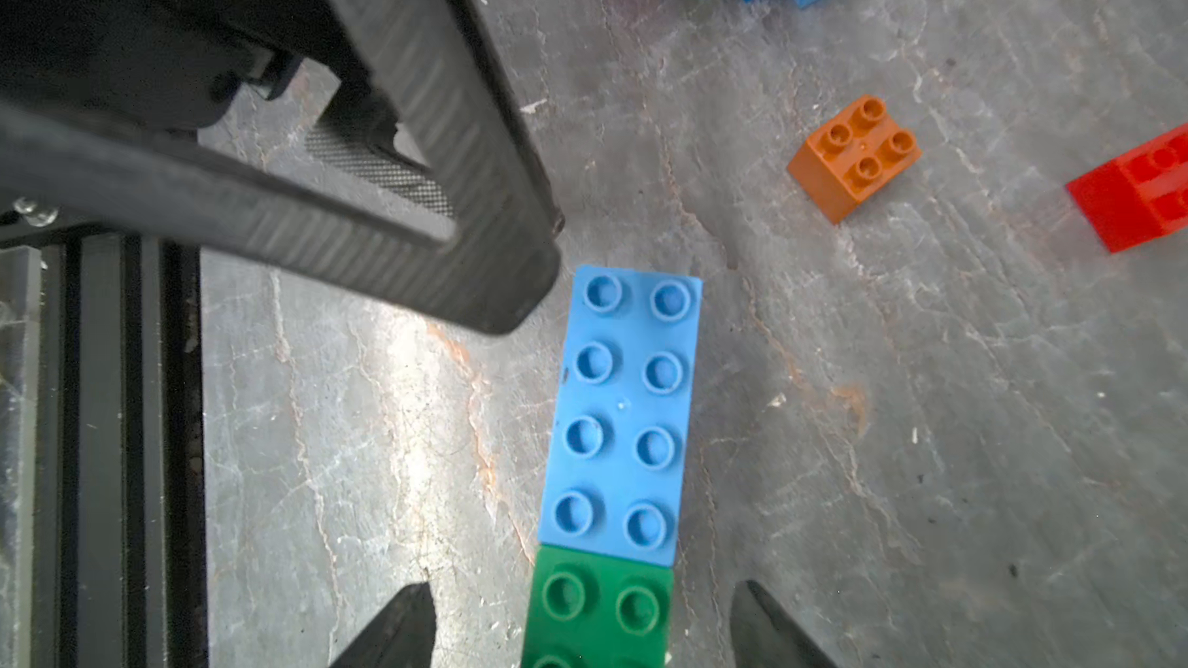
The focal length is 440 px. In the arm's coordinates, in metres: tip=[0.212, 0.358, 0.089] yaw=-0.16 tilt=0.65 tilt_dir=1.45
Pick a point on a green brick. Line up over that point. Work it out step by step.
Green brick: pixel (592, 649)
Going straight down, the gripper lands at: (582, 603)
Error right in the picture ≈ 0.001 m
Error up in the picture ≈ -0.009 m
Picture right, in the arm's axes = (cos(yaw), sin(yaw)) = (cos(-0.16), sin(-0.16)) = (0.987, -0.159)
Picture up, in the arm's axes = (-sin(yaw), cos(yaw)) = (0.159, 0.987)
Move = error right · picture right + error up · picture up = 0.001 · (0.987, -0.159) + (-0.009) · (0.159, 0.987) = (0.000, -0.009) m
Goal = tip + move = (0.212, 0.358) + (0.000, -0.009) = (0.212, 0.349) m
Distance to move = √(0.000² + (-0.009)²) = 0.009 m
Lined up to begin with (within 0.02 m)? 0.009 < 0.02, so yes
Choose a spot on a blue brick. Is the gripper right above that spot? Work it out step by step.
Blue brick: pixel (618, 412)
Going straight down, the gripper lands at: (582, 603)
Error right in the picture ≈ 0.008 m
Error up in the picture ≈ 0.039 m
Picture right, in the arm's axes = (cos(yaw), sin(yaw)) = (cos(-0.16), sin(-0.16)) = (0.987, -0.159)
Picture up, in the arm's axes = (-sin(yaw), cos(yaw)) = (0.159, 0.987)
Move = error right · picture right + error up · picture up = 0.008 · (0.987, -0.159) + 0.039 · (0.159, 0.987) = (0.014, 0.037) m
Goal = tip + move = (0.212, 0.358) + (0.014, 0.037) = (0.226, 0.395) m
Distance to move = √(0.014² + 0.037²) = 0.040 m
Lined up (within 0.02 m)? 0.040 ≥ 0.02, so no
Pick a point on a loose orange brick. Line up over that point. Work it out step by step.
Loose orange brick: pixel (853, 156)
Going straight down, the gripper lands at: (582, 603)
Error right in the picture ≈ 0.103 m
Error up in the picture ≈ 0.135 m
Picture right, in the arm's axes = (cos(yaw), sin(yaw)) = (cos(-0.16), sin(-0.16)) = (0.987, -0.159)
Picture up, in the arm's axes = (-sin(yaw), cos(yaw)) = (0.159, 0.987)
Move = error right · picture right + error up · picture up = 0.103 · (0.987, -0.159) + 0.135 · (0.159, 0.987) = (0.123, 0.117) m
Goal = tip + move = (0.212, 0.358) + (0.123, 0.117) = (0.335, 0.475) m
Distance to move = √(0.123² + 0.117²) = 0.170 m
Lined up to begin with (within 0.02 m)? 0.170 ≥ 0.02, so no
